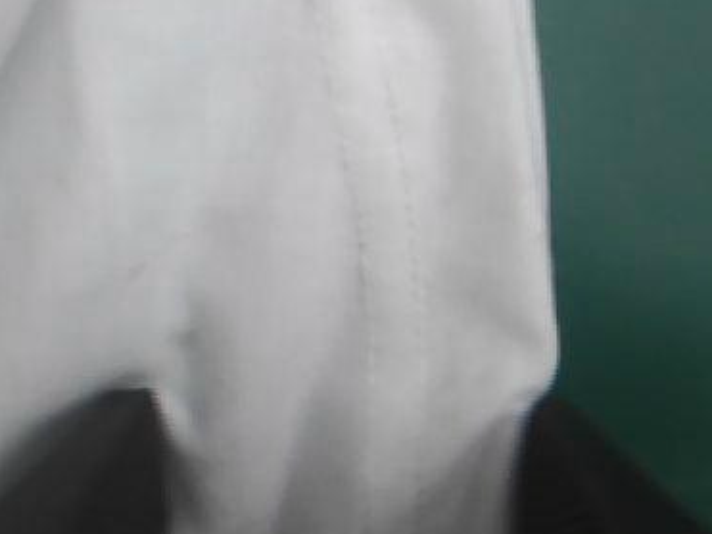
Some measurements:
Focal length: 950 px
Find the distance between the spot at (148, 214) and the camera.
0.111 m.
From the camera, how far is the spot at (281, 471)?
0.123 m.
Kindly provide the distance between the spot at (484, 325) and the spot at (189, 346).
0.036 m.
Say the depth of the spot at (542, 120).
0.108 m.
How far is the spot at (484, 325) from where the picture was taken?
0.116 m.
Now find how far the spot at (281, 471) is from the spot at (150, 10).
0.060 m.
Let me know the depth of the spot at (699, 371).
0.117 m.
